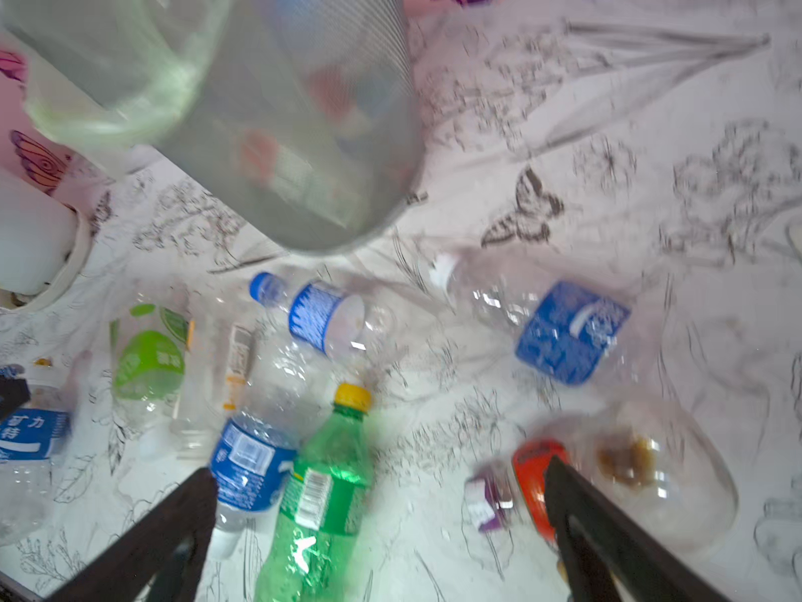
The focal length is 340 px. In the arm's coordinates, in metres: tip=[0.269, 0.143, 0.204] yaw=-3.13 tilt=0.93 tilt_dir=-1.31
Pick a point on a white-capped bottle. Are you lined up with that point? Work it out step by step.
White-capped bottle: at (570, 334)
Spot straight below the gripper: (458, 471)
Offset right in the picture ~ 0.085 m
Offset up in the picture ~ 0.078 m
Picture right, in the arm's axes = (cos(yaw), sin(yaw)) = (cos(-3.13), sin(-3.13)) = (-1.000, -0.012)
Picture up, in the arm's axes = (-sin(yaw), cos(yaw)) = (0.012, -1.000)
Move = offset right * picture right + offset up * picture up = 0.085 * (-1.000, -0.012) + 0.078 * (0.012, -1.000) = (-0.084, -0.079) m
Goal = tip + move = (0.269, 0.143) + (-0.084, -0.079) = (0.185, 0.064) m
Length of the move = sqrt((-0.084)**2 + (-0.079)**2) = 0.115 m
Lined up (within 0.02 m)? 0.115 >= 0.02, so no
